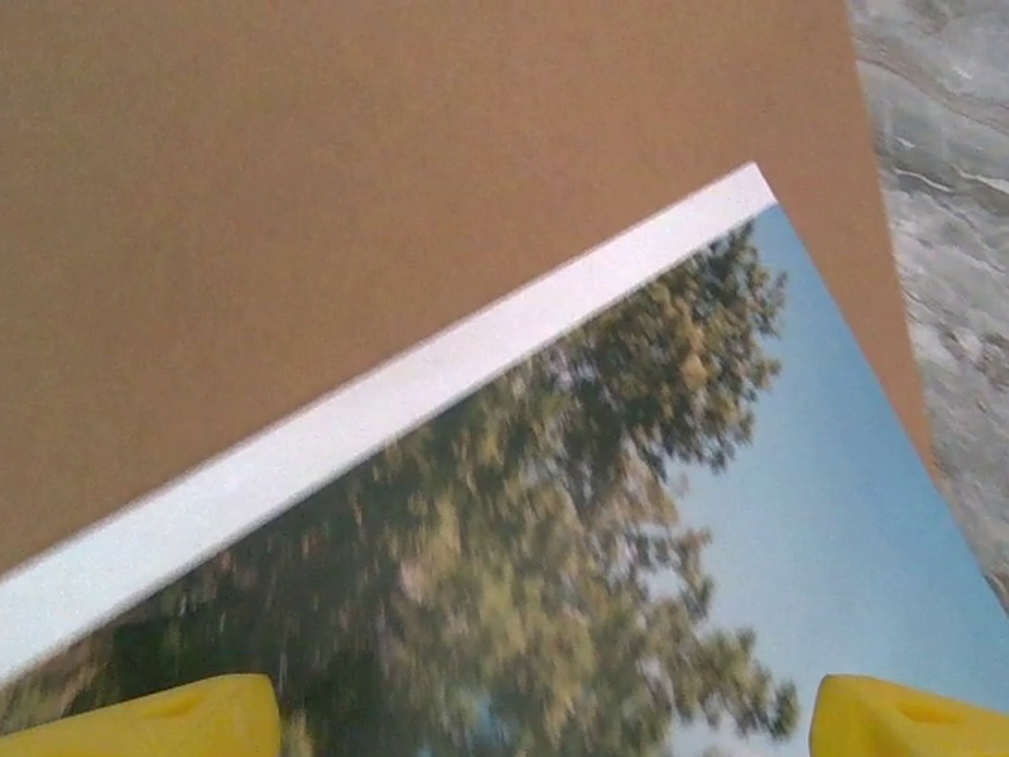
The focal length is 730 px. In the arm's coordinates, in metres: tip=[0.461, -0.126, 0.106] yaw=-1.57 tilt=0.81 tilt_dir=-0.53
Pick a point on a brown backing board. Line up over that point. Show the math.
Brown backing board: pixel (213, 207)
Where the gripper would land: (372, 672)
Error right in the image ≈ -0.044 m
Error up in the image ≈ 0.103 m
Image right, in the arm's axes = (cos(yaw), sin(yaw)) = (cos(-1.57), sin(-1.57)) = (0.001, -1.000)
Image up, in the arm's axes = (-sin(yaw), cos(yaw)) = (1.000, 0.001)
Move = error right × image right + error up × image up = -0.044 × (0.001, -1.000) + 0.103 × (1.000, 0.001) = (0.103, 0.044) m
Target = tip + move = (0.461, -0.126) + (0.103, 0.044) = (0.564, -0.082) m
Length of the move = √(0.103² + 0.044²) = 0.112 m
Lined up before the move (within 0.02 m)? 0.112 ≥ 0.02, so no
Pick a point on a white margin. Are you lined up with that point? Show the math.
White margin: pixel (19, 619)
Where the gripper would land: (372, 672)
Error right in the image ≈ -0.069 m
Error up in the image ≈ 0.011 m
Image right, in the arm's axes = (cos(yaw), sin(yaw)) = (cos(-1.57), sin(-1.57)) = (0.001, -1.000)
Image up, in the arm's axes = (-sin(yaw), cos(yaw)) = (1.000, 0.001)
Move = error right × image right + error up × image up = -0.069 × (0.001, -1.000) + 0.011 × (1.000, 0.001) = (0.011, 0.069) m
Target = tip + move = (0.461, -0.126) + (0.011, 0.069) = (0.472, -0.057) m
Length of the move = √(0.011² + 0.069²) = 0.070 m
Lined up (within 0.02 m)? 0.070 ≥ 0.02, so no
